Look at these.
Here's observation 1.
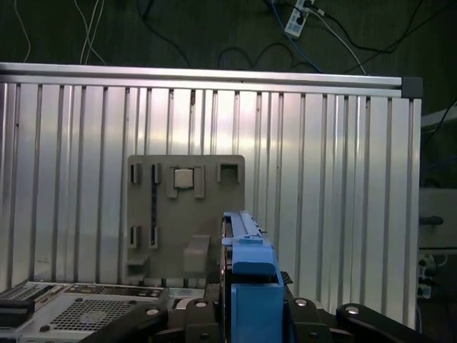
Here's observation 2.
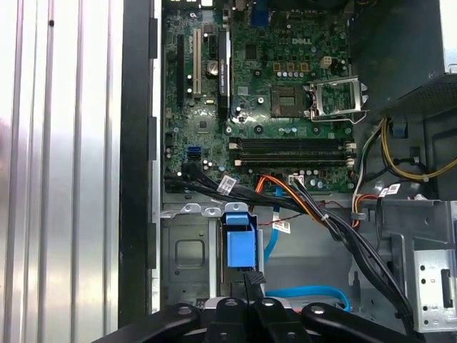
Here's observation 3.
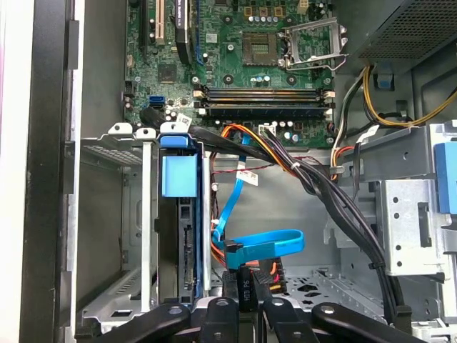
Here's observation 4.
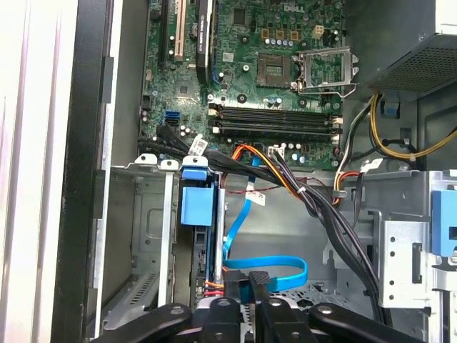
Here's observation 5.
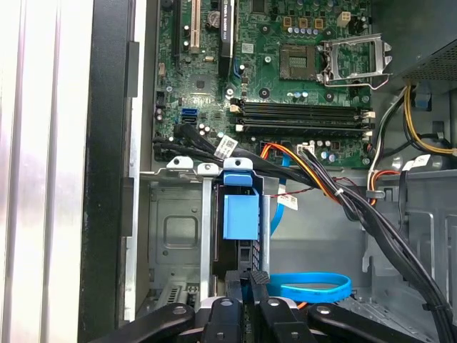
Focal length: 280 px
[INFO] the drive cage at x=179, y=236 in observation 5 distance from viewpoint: 31.6 cm
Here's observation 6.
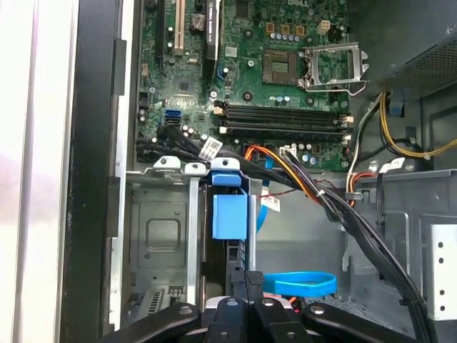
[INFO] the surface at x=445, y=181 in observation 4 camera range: 20.2 cm
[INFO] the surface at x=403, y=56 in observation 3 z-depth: 30.8 cm
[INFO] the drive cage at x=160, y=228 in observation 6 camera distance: 31.2 cm
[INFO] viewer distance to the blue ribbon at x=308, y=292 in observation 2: 25.0 cm
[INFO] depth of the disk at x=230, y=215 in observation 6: 16.8 cm
